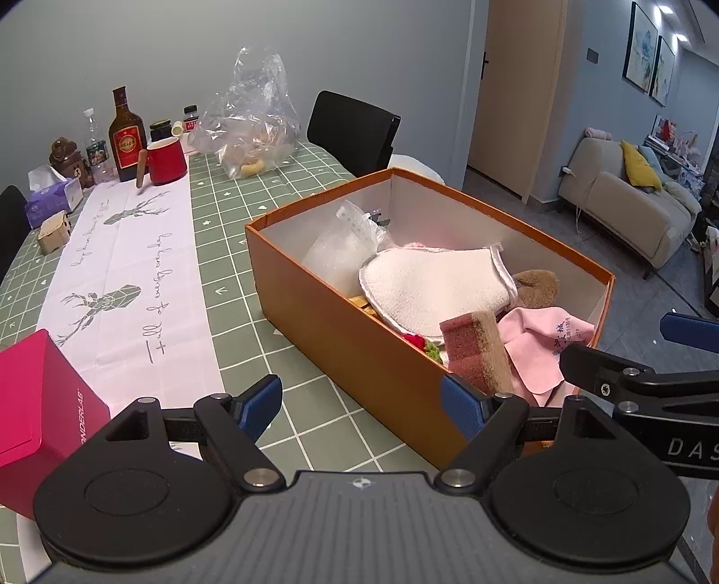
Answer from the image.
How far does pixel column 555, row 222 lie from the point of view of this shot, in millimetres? 2116 mm from the camera.
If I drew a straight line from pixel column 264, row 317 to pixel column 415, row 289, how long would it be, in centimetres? Roughly 16.8 cm in a straight line.
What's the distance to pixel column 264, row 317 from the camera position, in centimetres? Looks like 36.5 cm.
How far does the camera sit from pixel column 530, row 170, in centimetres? It's about 214.8 cm away.
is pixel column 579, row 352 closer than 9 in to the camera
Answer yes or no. Yes
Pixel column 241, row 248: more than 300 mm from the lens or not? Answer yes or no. Yes
